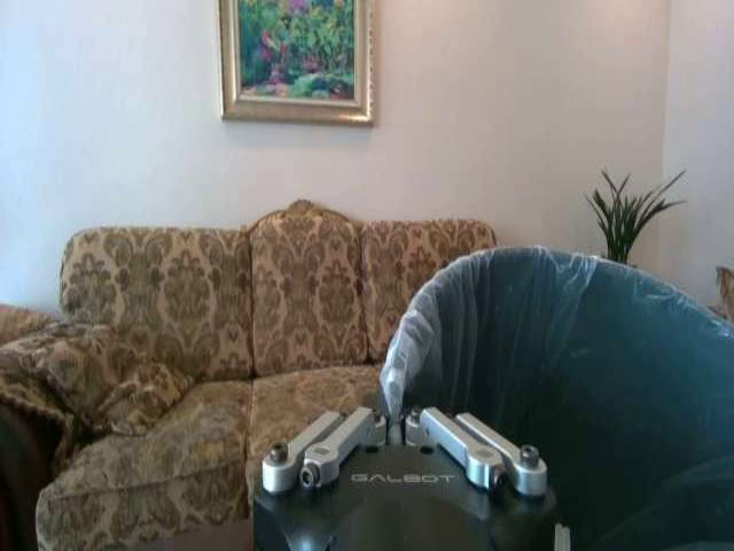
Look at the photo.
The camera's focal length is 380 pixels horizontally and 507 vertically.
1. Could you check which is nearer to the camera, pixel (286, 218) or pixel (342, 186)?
pixel (286, 218)
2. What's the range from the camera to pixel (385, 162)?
2.16m
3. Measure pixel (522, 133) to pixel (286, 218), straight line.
1.56m
